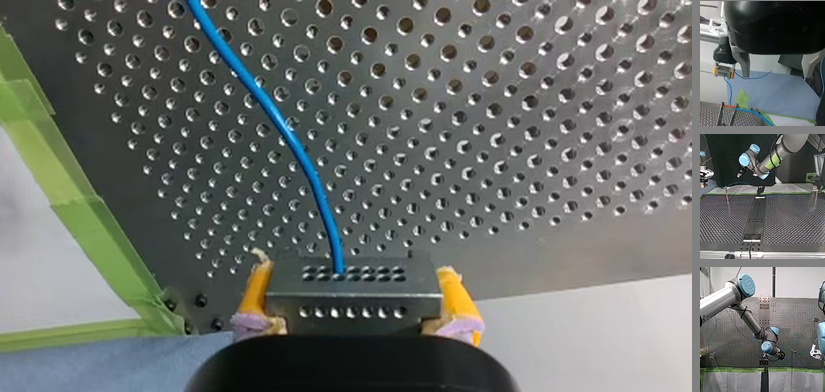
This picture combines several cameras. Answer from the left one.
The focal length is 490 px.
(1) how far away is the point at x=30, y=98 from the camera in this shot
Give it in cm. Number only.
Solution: 31.4
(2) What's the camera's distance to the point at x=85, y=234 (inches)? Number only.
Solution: 15.0
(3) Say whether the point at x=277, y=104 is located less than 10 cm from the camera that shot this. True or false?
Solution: False.
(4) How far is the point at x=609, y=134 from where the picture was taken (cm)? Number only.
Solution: 29.4
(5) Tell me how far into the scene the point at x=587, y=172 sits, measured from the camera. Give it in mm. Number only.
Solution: 310
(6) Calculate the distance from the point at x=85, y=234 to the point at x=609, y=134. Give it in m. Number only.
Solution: 0.374
